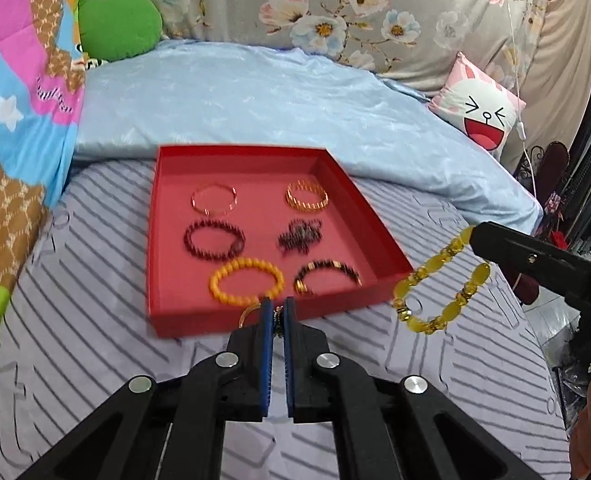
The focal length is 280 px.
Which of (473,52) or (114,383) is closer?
(114,383)

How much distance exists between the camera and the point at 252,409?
68mm

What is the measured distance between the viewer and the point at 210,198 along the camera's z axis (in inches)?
13.49

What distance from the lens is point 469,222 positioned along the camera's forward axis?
55.5 centimetres

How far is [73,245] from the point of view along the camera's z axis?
23.7 centimetres

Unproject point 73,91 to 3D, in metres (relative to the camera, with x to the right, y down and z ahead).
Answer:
(-0.422, -0.284, 0.359)

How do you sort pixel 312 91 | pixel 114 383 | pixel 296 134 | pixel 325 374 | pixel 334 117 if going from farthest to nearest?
pixel 312 91
pixel 334 117
pixel 296 134
pixel 114 383
pixel 325 374

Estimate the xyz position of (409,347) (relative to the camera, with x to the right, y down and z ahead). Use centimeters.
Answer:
(11.8, 11.0, 26.0)

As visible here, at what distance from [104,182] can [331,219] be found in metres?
0.314

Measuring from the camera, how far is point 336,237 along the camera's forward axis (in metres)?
0.348

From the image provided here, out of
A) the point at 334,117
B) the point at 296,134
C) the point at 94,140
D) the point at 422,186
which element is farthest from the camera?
the point at 334,117

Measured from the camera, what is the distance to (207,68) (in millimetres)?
642

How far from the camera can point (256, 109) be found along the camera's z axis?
19.40 inches

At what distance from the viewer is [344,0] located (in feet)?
2.540

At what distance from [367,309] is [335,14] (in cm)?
108.8

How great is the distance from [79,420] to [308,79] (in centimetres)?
92.6

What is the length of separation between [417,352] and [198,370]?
25.3 cm

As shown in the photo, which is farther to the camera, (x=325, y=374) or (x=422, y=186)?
(x=422, y=186)

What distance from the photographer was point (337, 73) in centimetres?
90.8

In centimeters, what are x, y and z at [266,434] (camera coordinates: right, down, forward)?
(-1.9, 14.8, 17.7)

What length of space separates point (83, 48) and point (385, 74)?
117.5cm

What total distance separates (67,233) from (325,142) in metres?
0.410

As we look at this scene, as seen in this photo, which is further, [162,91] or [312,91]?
[312,91]
